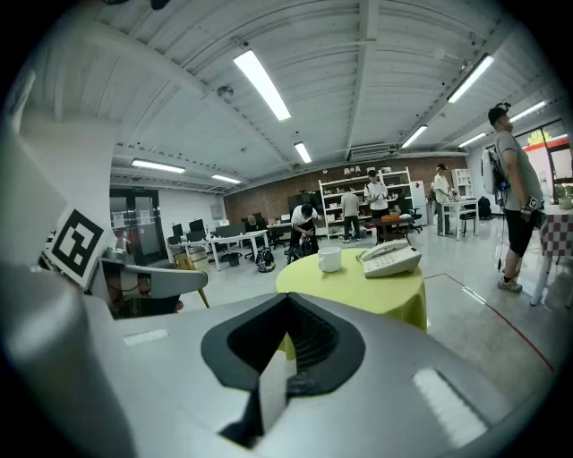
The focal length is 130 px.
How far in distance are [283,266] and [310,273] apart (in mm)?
2148

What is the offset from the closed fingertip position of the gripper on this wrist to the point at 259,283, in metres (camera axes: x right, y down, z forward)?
(-0.460, 0.854, 1.958)

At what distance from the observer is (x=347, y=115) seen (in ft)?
7.028

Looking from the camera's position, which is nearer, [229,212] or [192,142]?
[192,142]

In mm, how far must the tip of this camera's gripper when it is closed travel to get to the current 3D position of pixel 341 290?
366

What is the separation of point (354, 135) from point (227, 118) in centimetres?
294.8

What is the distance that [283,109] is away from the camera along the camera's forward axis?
150.7cm

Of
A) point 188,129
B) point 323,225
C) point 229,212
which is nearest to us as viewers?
point 188,129

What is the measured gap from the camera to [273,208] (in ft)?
17.250

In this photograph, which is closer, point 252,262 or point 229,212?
point 252,262

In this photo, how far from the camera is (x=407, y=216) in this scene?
1.842m

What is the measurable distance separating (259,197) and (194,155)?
3.018 m

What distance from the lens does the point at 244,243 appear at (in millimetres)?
4606

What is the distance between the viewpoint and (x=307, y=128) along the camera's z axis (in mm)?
2554

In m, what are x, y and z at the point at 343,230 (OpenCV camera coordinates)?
(1.696, 0.100, 3.971)

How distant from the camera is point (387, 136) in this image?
278.3 cm

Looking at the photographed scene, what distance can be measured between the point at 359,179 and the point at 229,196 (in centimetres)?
546.3

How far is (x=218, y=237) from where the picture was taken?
8.727ft

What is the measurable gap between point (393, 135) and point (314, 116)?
7.997 ft

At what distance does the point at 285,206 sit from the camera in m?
5.100

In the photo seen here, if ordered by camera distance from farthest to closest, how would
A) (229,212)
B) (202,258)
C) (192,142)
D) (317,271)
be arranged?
1. (229,212)
2. (202,258)
3. (192,142)
4. (317,271)

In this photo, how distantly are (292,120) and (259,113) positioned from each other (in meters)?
0.680

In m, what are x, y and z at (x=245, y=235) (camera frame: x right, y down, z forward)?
(-0.791, 0.161, 2.456)

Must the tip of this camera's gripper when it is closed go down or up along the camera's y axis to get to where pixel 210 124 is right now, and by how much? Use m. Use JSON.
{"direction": "up", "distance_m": 1.859}

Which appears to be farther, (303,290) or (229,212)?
(229,212)

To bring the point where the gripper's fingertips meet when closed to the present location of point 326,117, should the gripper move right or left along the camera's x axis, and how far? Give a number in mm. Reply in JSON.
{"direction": "right", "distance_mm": 772}

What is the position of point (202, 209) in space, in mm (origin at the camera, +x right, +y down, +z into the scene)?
(-3601, -734, 5132)
